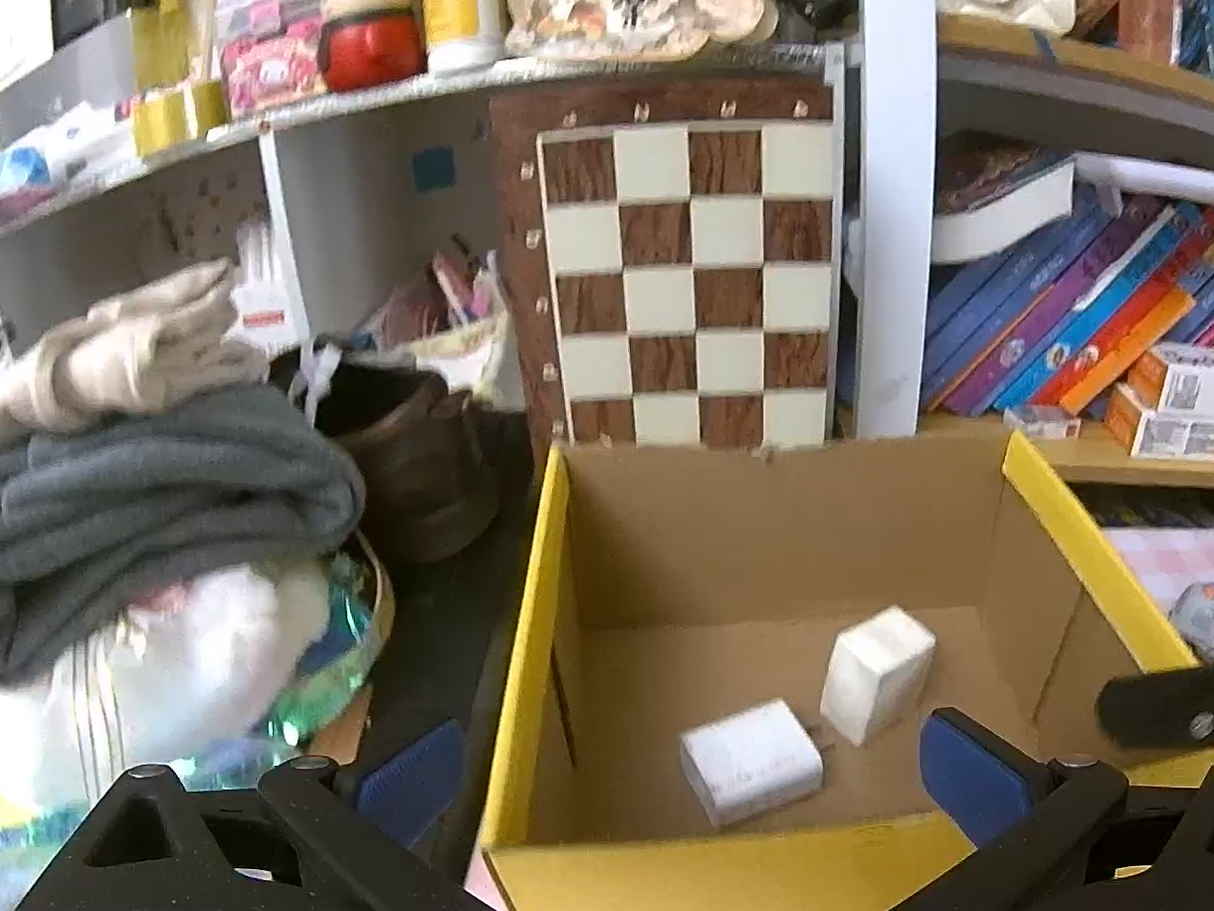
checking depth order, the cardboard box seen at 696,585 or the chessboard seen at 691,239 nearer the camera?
chessboard
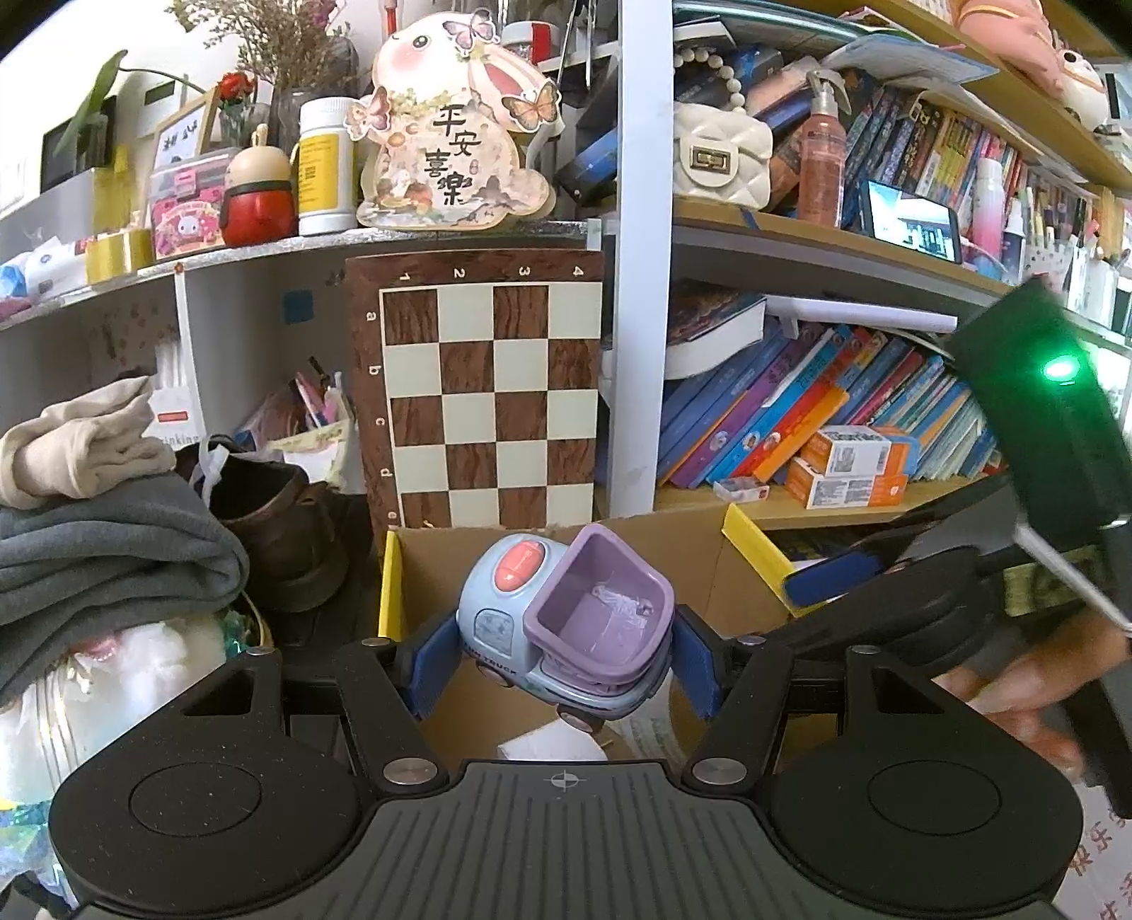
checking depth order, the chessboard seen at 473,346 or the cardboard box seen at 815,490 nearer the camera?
chessboard
